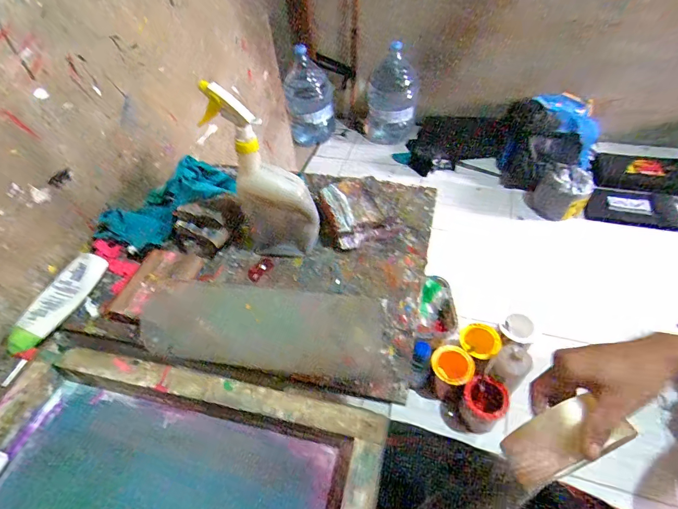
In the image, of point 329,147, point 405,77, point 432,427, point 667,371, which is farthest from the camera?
point 329,147

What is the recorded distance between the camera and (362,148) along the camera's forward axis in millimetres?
1866

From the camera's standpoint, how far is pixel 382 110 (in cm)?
164.2

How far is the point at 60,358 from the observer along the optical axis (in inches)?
18.92

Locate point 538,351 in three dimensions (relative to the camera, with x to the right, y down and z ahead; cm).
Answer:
(58.8, 28.6, 109.6)

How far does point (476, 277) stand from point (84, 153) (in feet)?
4.812

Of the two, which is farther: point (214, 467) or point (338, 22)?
point (338, 22)

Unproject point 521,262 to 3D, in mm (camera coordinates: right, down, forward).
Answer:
(773, 32, 1567)

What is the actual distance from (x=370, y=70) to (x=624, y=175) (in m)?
1.091

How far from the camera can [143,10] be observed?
0.664 meters

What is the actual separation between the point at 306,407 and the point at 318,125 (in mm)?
1598

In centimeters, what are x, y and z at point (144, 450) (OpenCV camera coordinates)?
(-23.4, 23.6, 44.7)

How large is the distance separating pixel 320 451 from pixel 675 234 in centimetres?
161.4

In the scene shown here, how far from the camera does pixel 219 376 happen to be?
453mm

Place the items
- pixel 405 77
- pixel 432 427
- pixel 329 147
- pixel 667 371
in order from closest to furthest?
1. pixel 667 371
2. pixel 432 427
3. pixel 405 77
4. pixel 329 147

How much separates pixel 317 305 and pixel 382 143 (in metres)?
1.494

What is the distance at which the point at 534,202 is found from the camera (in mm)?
1415

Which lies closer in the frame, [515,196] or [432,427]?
[432,427]

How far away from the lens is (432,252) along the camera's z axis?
1.544 metres

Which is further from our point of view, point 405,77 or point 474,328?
point 405,77

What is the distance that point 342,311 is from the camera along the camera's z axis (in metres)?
0.537

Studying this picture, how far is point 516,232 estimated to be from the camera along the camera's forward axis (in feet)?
4.888

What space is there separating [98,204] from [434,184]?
1.340m
